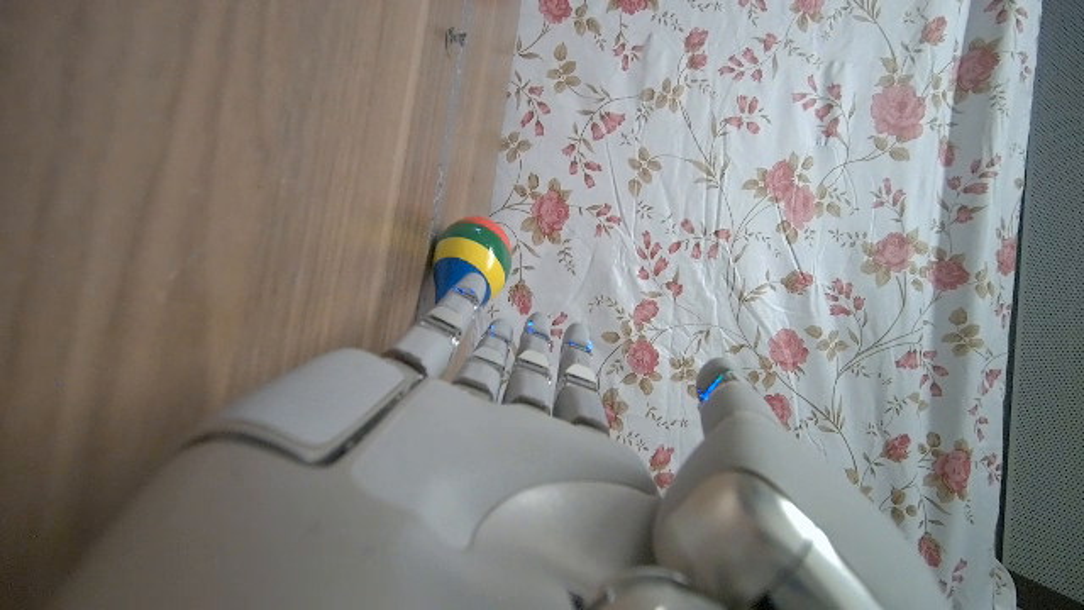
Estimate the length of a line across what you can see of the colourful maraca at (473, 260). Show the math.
Actual size ≈ 5.5 cm
Edge pixels: (434, 260), (510, 260)
Size in the image = 510 - 434 = 76 px
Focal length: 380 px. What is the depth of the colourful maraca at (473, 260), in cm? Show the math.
Distance from the camera = focal length · actual size / size in the image = 380 · 5.5 / 76 = 27.5 cm
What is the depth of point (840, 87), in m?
0.582
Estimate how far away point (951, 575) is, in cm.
58.7
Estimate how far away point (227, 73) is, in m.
0.088
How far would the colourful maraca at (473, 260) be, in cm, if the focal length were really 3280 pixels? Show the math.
Distance from the camera = focal length · actual size / size in the image = 3280 · 5.5 / 76 = 237.4 cm
